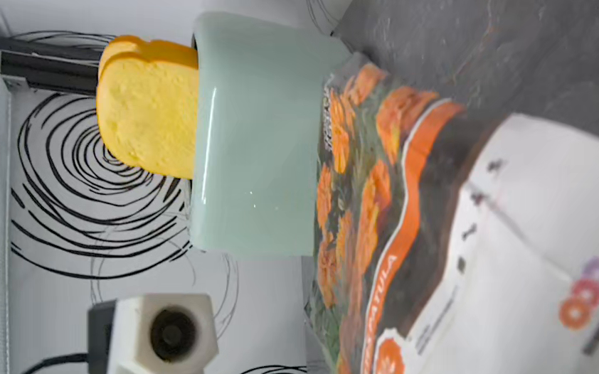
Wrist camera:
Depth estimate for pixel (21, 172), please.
That's 0.752 metres.

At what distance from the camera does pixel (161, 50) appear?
About 0.505 metres from the camera.

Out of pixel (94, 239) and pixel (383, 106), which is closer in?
I'd say pixel (383, 106).

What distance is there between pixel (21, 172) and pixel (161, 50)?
About 0.356 metres.

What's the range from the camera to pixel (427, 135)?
The depth is 0.109 metres.

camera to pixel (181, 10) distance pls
0.716 metres from the camera.

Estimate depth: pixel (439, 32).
Close to 0.400 metres.

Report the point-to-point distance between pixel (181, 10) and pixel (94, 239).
They're about 0.311 metres apart.

